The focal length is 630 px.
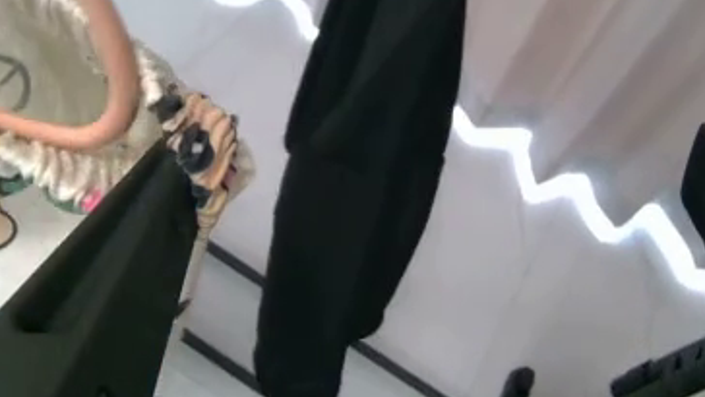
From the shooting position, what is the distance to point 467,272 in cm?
119.9

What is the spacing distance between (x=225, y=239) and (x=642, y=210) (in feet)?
2.718

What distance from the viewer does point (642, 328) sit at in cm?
123.5

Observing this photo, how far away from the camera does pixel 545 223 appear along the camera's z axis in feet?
4.251

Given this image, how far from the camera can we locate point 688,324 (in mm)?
1246

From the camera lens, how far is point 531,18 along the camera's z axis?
1.066m

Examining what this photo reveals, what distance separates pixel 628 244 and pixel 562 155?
0.257 metres

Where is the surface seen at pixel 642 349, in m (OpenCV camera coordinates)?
(0.577, 0.301, 1.207)

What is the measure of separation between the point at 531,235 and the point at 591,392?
324 millimetres

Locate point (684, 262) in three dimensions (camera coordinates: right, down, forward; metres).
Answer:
(0.716, 0.139, 1.289)

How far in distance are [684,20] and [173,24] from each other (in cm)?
97.3

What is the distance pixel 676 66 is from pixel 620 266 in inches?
19.18

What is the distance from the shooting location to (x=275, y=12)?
136.1cm

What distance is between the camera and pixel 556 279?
124.8cm

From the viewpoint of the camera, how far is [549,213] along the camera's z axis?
4.282 ft

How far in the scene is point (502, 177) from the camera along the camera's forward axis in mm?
1316

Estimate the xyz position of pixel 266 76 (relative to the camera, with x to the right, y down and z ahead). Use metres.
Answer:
(-0.176, -0.255, 1.300)

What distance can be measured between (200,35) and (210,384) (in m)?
0.707
